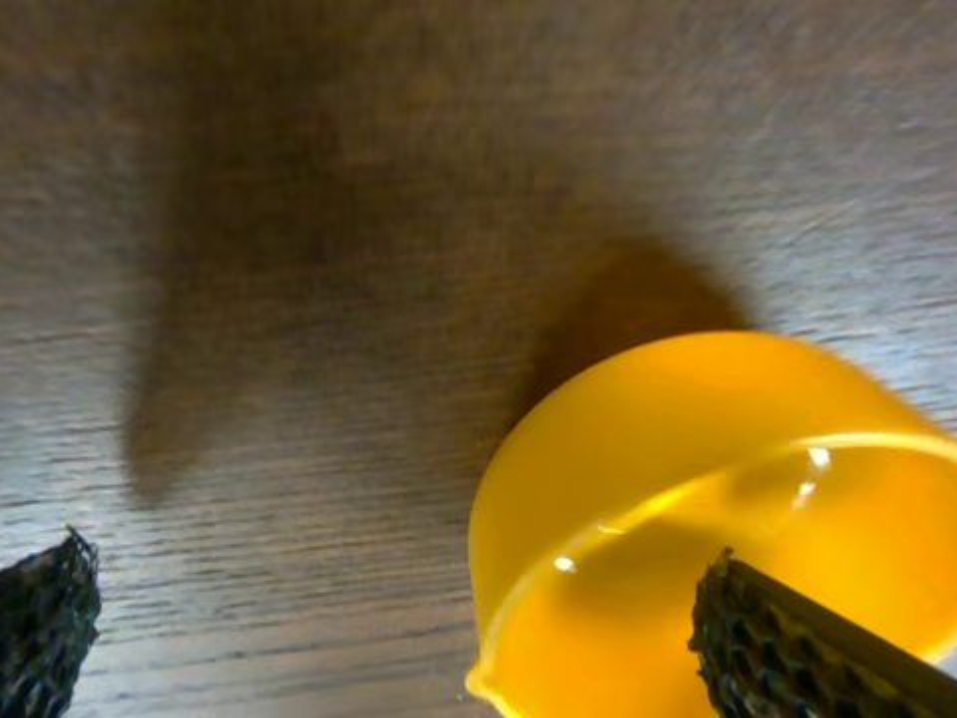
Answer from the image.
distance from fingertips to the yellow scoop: 1.9in
